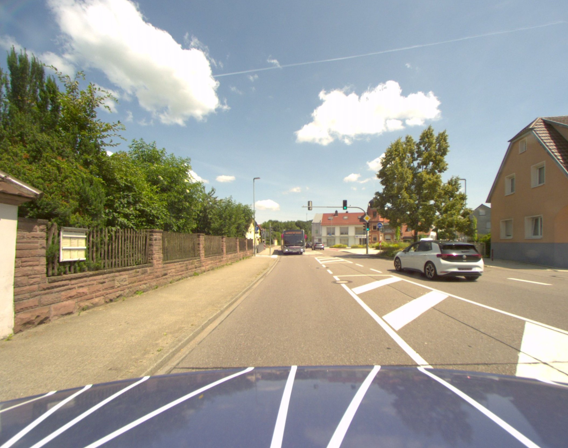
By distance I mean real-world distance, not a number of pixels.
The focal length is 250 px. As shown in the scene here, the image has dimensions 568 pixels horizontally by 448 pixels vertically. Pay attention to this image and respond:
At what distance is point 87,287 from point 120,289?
0.98 metres

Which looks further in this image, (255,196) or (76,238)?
(255,196)

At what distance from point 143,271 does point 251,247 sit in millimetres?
17942

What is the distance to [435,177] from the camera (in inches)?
796

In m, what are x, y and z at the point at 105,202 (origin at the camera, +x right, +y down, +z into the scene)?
(-4.38, -0.49, 6.34)

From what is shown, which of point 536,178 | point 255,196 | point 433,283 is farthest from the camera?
point 255,196

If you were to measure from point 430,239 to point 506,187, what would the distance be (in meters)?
49.8

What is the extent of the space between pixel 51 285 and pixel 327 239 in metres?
62.7

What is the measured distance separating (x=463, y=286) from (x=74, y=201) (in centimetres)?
1159

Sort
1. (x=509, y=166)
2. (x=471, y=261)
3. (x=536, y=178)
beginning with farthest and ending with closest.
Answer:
(x=509, y=166) → (x=536, y=178) → (x=471, y=261)

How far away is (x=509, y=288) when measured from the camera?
8.05 meters

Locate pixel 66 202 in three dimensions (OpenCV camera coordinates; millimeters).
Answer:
(-4373, -408, 5224)

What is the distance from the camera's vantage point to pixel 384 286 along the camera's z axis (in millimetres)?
8513

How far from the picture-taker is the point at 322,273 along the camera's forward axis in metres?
12.5

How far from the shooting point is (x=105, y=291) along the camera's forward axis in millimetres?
5815

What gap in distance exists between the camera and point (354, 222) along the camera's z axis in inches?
2499

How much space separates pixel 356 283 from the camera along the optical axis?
359 inches

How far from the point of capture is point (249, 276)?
1167 centimetres

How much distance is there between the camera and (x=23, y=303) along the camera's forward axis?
4132 millimetres

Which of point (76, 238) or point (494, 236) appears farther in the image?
point (494, 236)

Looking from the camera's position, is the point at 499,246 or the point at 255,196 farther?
the point at 255,196

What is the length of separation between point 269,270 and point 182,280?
5.65 metres

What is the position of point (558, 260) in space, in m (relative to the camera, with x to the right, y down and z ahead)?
(15.83, 2.11, 13.28)
